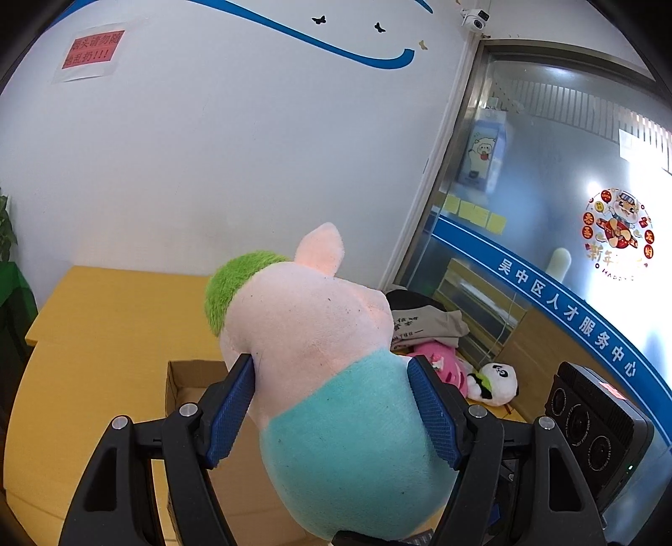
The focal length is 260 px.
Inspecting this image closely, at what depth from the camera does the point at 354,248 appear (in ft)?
3.487

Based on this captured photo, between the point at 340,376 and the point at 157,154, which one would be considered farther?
the point at 157,154

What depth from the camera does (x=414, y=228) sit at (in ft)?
3.687

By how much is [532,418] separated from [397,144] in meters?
1.152

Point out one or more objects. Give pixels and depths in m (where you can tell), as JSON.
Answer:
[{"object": "pink plush", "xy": [441, 366]}, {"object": "plush pig", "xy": [328, 370], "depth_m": 0.101}, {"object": "small panda plush", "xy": [496, 382], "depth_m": 0.652}, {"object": "table", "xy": [105, 336]}]

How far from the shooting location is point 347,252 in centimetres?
106.1

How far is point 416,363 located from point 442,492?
60 mm

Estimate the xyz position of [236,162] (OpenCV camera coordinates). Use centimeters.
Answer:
(-29.7, -39.7, 69.6)

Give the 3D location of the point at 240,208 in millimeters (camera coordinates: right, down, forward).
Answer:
(-303, -265, 783)

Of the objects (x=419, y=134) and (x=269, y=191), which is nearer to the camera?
(x=269, y=191)

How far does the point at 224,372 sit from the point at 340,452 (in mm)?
440

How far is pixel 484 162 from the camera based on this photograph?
87.2 cm

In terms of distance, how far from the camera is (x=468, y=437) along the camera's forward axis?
64 millimetres

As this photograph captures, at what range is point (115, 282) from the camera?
0.606 meters

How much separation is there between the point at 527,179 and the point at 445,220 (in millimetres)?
437

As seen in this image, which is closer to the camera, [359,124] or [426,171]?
[359,124]

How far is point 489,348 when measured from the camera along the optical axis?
0.851 metres

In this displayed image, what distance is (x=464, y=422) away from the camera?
2.71 inches
